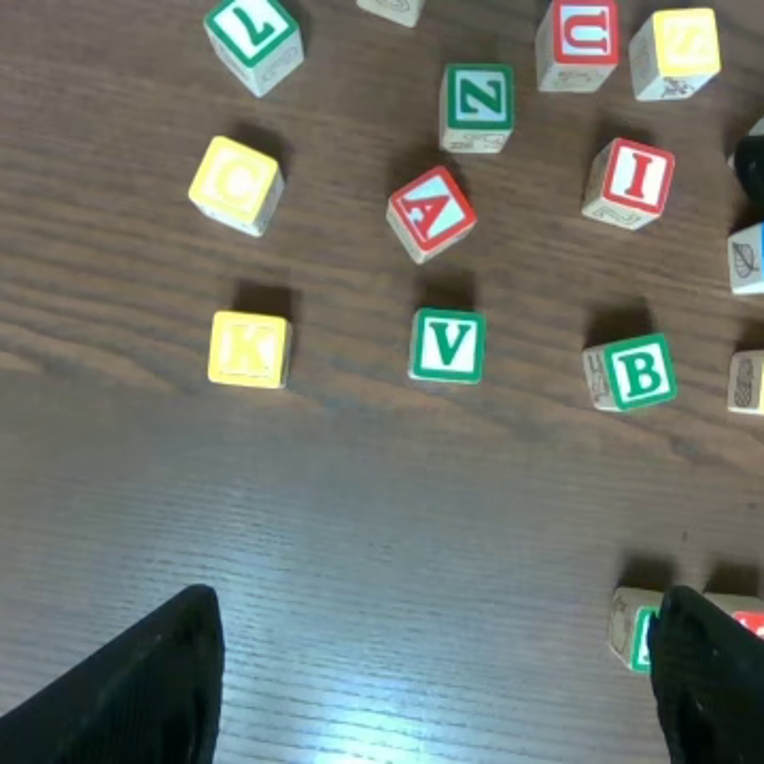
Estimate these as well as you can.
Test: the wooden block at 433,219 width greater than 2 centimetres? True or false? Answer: True
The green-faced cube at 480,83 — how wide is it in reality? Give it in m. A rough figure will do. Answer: Approx. 0.03 metres
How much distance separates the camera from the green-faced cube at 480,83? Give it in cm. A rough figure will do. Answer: Approx. 30 centimetres
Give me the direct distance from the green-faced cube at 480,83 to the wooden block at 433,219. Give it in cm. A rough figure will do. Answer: Approx. 6 centimetres
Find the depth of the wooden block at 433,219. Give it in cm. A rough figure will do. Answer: Approx. 30 centimetres
